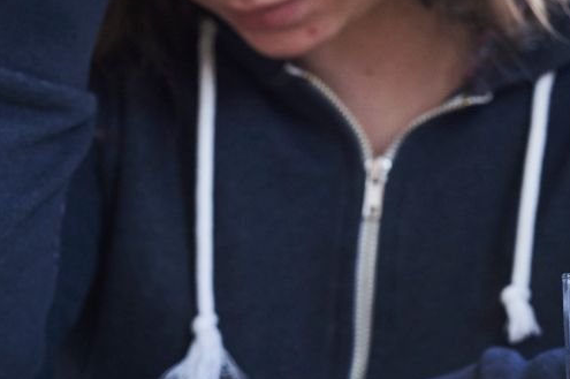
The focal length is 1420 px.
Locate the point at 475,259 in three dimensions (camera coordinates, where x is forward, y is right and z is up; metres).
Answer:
(1.14, 0.15, -0.06)

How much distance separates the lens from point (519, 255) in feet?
3.64

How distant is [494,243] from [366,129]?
148 millimetres

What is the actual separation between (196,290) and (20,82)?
0.99 ft

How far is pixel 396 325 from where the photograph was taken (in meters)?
1.13

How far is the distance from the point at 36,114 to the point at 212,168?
0.28 metres

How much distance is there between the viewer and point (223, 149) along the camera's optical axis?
1.21 metres

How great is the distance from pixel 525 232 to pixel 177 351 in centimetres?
30

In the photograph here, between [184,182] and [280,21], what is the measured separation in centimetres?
20

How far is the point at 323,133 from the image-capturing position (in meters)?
1.19

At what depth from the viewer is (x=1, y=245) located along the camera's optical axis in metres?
0.94

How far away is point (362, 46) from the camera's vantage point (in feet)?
4.08

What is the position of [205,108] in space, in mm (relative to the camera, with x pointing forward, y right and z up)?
(1218, -68, 69)

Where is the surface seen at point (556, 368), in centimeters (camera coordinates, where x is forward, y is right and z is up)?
(79, 15, -10)

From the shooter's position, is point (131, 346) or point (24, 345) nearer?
point (24, 345)

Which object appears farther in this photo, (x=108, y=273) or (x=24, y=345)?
(x=108, y=273)

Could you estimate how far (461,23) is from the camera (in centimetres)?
120

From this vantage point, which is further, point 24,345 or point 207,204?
point 207,204

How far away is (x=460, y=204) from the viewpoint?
3.78ft

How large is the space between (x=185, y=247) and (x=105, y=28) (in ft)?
0.69

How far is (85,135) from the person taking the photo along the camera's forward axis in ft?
3.24
